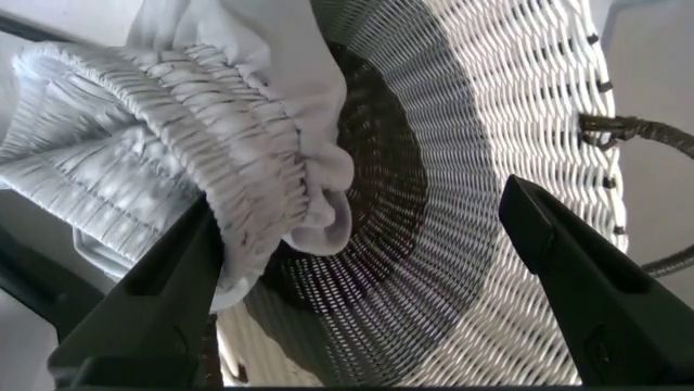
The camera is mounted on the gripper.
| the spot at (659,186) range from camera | 703 mm. |
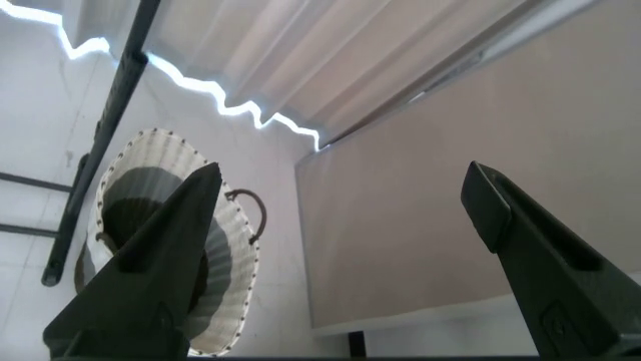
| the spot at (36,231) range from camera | 881 mm. |
